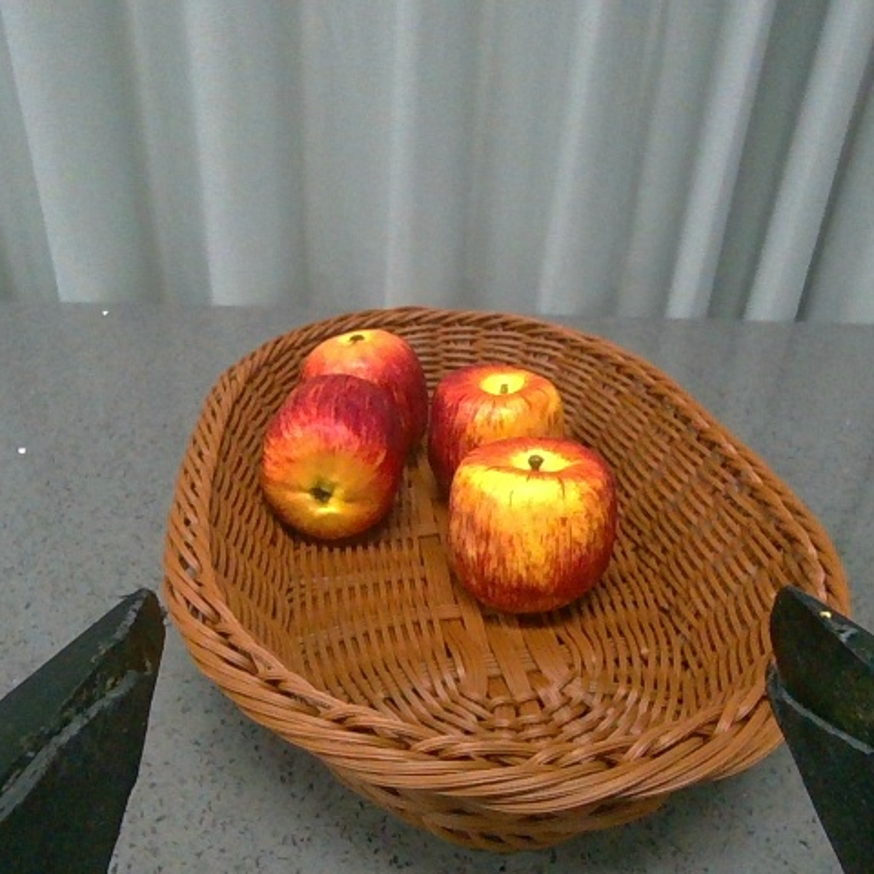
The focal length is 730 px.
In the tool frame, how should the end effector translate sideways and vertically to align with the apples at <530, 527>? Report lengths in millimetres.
Move 42 mm to the right and 86 mm down.
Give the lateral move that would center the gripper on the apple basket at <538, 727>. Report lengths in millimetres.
Should be 41 mm to the right.
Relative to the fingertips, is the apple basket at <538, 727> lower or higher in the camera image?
In the camera image, the apple basket at <538, 727> appears lower than the fingertips.
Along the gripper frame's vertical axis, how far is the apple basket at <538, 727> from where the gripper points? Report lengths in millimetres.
Go 134 mm down.
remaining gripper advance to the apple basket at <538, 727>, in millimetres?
87 mm ahead.
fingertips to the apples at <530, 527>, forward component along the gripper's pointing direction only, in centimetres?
Estimated 13.5 cm.
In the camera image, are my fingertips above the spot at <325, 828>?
Yes.
